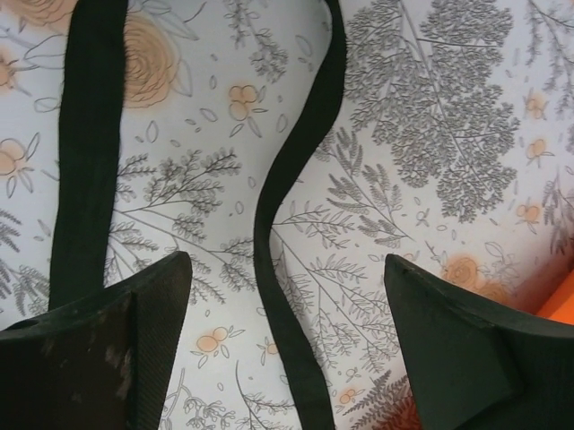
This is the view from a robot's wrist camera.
The distance separating point (388, 206) and the orange paper @ (558, 300) is roughly 5.7 inches.
Of point (134, 380) and point (388, 206), the shallower in depth is point (134, 380).
Between point (276, 57) and point (195, 399), the one more in the foreground is point (276, 57).
The estimated depth of the orange paper @ (558, 300) from the camera is 9.5 inches.
Between point (308, 300) and point (329, 82), the one lying at greater depth is point (308, 300).
